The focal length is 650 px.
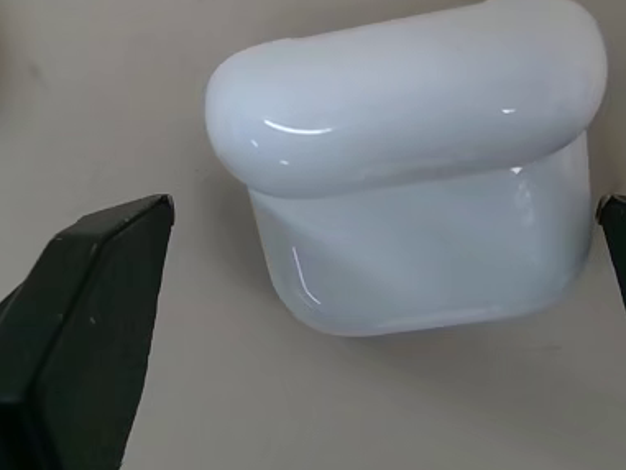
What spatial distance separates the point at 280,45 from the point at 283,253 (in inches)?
1.27

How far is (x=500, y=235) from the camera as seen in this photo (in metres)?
0.091

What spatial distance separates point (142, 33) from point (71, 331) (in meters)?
0.051

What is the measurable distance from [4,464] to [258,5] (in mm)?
68

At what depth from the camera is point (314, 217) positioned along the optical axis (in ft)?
0.307

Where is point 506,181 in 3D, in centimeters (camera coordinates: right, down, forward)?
(2.7, -0.7, 8.8)

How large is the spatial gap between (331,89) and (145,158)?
42 millimetres

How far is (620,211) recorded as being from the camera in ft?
0.306

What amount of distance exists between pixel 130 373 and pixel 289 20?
5.5 cm

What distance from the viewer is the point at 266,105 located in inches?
2.98

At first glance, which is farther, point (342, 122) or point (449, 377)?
point (449, 377)

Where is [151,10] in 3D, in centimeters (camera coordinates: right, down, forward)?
(-2.5, -3.4, 9.7)

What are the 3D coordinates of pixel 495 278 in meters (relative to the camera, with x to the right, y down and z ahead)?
(0.027, 0.006, 0.094)

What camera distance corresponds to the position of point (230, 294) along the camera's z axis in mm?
106

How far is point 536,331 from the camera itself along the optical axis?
105 millimetres

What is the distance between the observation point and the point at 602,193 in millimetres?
99

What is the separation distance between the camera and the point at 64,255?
0.249 ft

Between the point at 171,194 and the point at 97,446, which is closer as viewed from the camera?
the point at 97,446

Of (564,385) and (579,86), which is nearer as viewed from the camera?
(579,86)

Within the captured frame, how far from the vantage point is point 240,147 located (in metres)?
0.078
